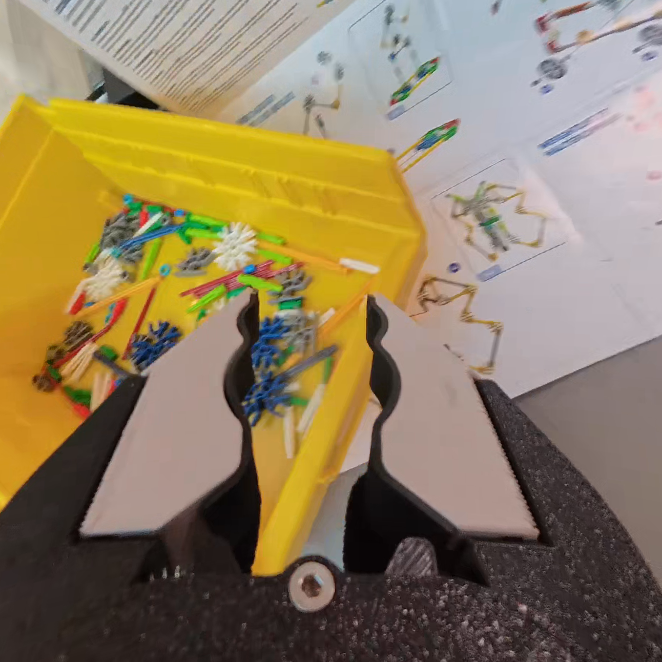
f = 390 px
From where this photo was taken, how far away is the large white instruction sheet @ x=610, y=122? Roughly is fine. approx. 10 inches
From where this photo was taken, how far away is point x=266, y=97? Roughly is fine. approx. 12 inches
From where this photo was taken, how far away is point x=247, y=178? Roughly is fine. approx. 9 inches
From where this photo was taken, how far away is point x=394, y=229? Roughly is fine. approx. 9 inches
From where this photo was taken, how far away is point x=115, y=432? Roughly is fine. approx. 3 inches
